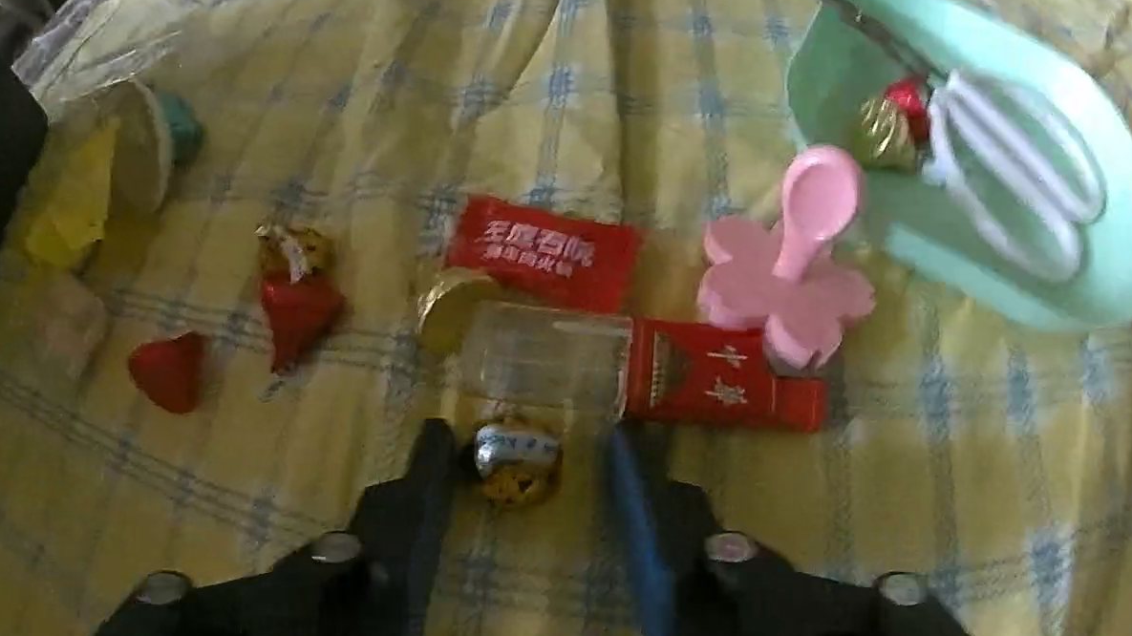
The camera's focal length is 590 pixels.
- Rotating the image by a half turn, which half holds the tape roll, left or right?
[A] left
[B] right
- B
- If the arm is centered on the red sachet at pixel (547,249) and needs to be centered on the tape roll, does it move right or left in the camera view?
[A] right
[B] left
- B
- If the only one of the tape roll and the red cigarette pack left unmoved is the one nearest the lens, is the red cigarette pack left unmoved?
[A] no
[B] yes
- B
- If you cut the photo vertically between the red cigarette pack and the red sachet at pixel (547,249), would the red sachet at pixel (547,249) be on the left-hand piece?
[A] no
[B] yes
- B
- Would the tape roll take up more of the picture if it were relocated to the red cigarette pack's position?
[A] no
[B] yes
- B
